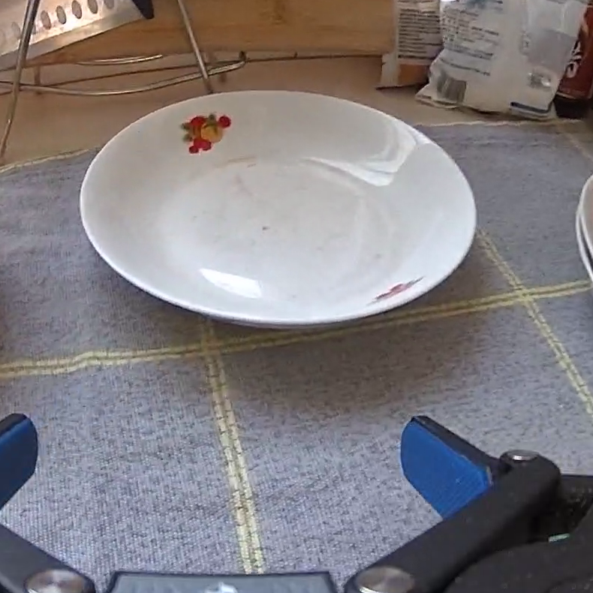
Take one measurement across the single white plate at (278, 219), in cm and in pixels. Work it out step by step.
Actual span ≈ 17.6 cm
Opposite edges: (79, 209), (476, 209)
Apparent span = 476 - 79 = 397 px
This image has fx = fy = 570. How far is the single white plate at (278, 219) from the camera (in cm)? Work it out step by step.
Depth = focal length * actual span / apparent span = 570 * 17.6 / 397 = 25.3 cm
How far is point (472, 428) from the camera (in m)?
0.194
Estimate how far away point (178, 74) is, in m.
0.400
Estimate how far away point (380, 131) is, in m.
0.296
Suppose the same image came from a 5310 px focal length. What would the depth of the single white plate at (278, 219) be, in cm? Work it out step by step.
Depth = focal length * actual span / apparent span = 5310 * 17.6 / 397 = 235.4 cm
